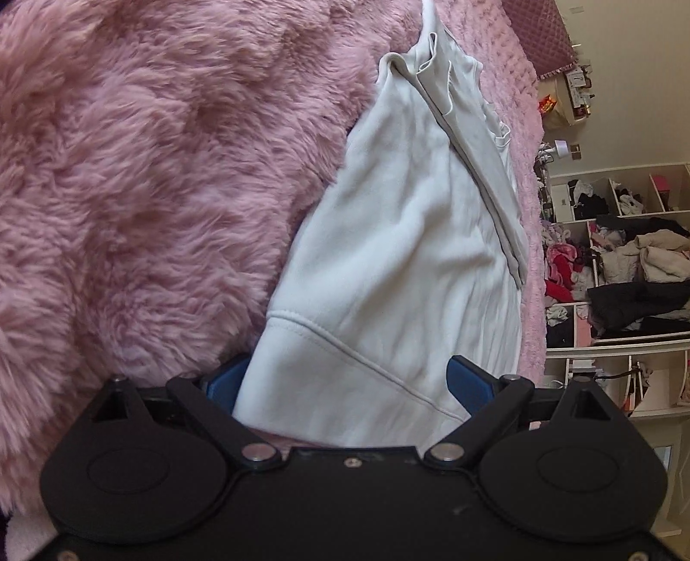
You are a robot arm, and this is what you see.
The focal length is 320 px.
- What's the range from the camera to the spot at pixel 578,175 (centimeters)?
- 231.0 cm
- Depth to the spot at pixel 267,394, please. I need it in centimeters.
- 12.6 cm
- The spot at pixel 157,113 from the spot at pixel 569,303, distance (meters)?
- 2.557 m
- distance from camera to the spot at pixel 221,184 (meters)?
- 0.119 m
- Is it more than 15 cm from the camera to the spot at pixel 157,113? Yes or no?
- no
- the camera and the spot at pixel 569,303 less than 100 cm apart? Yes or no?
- no
